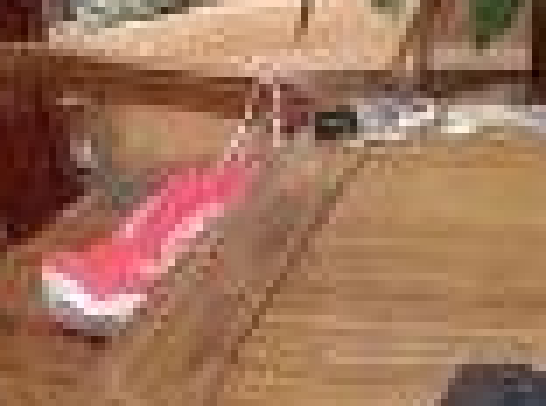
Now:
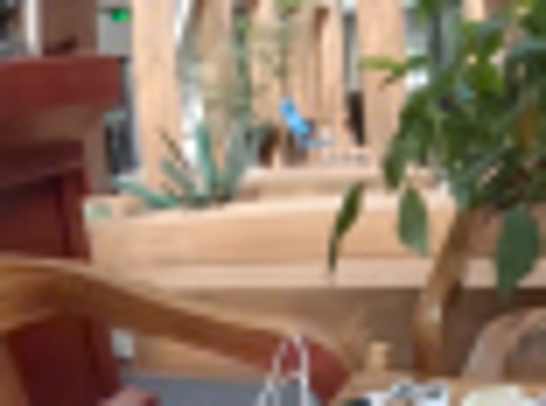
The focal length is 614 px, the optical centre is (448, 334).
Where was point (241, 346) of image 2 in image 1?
[210, 99]
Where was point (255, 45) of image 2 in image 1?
out of view
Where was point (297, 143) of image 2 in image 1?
out of view
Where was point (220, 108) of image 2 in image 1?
out of view
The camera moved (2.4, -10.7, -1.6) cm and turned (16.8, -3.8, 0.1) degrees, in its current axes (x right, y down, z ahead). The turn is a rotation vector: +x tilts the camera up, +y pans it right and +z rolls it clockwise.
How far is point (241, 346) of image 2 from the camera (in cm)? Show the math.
Same point in image 1: (210, 99)
Lens distortion: too large to triangulate
Depth ≈ 84.7 cm
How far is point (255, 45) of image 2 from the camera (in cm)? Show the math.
Same point in image 1: out of view, so can't triangulate
Depth ≈ 591.8 cm
